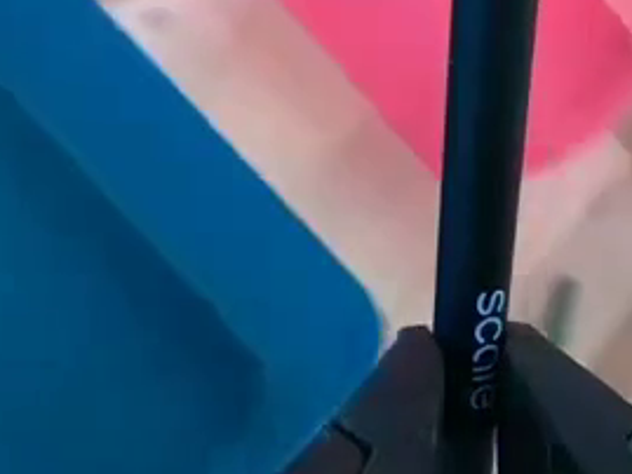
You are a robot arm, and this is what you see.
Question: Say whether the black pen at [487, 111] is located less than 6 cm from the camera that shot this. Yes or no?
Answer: no

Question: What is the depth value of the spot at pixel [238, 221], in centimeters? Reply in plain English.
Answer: The distance from the camera to the spot at pixel [238, 221] is 22.4 cm.

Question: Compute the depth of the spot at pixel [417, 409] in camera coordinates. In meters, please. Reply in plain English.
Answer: The spot at pixel [417, 409] lies at roughly 0.078 m from the camera.

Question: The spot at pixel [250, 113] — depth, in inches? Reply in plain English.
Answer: The spot at pixel [250, 113] lies at roughly 11.6 in from the camera.

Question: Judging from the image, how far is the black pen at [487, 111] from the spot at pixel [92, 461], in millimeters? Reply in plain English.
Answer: Straight-line distance, the black pen at [487, 111] to the spot at pixel [92, 461]: 186 mm.

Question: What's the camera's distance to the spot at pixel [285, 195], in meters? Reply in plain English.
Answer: Relative to the camera, the spot at pixel [285, 195] sits at a depth of 0.287 m.

